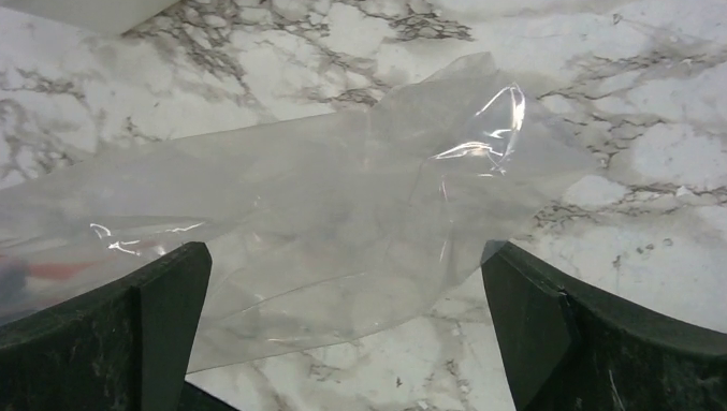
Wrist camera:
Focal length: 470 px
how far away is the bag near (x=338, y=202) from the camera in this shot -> 39.3 cm
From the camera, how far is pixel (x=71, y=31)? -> 48.3 cm
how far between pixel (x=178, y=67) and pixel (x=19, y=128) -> 21.6 cm
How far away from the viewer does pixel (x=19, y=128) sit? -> 50.8 cm
